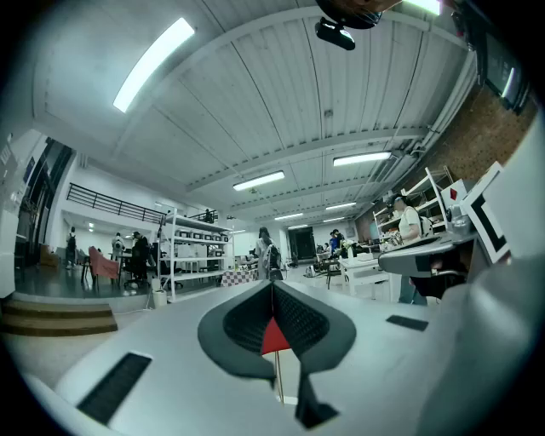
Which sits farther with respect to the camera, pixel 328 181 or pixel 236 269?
pixel 328 181

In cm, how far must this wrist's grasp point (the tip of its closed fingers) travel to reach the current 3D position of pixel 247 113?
215.8

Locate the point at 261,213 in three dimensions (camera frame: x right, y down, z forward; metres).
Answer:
(-0.458, -0.189, 5.658)

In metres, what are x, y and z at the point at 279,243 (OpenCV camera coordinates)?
(0.402, 1.231, 6.106)

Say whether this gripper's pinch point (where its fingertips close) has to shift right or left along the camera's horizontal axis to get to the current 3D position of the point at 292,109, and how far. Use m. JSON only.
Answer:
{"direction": "right", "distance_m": 0.303}

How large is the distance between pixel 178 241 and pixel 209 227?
0.96 meters

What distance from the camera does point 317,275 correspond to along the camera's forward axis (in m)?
4.55

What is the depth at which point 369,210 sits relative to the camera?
199.11 inches

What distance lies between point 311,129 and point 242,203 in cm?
343.4

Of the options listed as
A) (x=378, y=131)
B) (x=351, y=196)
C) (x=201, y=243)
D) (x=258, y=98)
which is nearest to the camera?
(x=258, y=98)

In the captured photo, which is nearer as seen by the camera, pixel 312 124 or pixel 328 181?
pixel 312 124

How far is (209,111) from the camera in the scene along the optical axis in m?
1.40

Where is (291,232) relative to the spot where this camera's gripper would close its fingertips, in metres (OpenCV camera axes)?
(1.032, 0.691, 6.414)

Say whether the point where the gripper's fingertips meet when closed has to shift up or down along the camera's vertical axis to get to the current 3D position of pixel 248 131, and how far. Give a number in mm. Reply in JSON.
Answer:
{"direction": "up", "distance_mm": 1474}

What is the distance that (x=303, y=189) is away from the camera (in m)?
4.14

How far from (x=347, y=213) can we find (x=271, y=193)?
3599mm

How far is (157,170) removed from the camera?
225.2 centimetres

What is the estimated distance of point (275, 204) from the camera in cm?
498.8

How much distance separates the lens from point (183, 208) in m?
7.84

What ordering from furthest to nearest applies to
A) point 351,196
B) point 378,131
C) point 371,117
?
point 351,196
point 378,131
point 371,117

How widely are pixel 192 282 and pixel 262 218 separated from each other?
381.1cm

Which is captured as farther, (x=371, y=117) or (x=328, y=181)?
(x=328, y=181)

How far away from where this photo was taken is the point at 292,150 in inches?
89.96

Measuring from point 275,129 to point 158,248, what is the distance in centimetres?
328.6

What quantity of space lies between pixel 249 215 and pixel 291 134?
4.06 metres

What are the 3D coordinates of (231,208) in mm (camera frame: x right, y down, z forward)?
(-1532, -359, 4785)

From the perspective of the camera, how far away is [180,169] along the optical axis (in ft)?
8.03
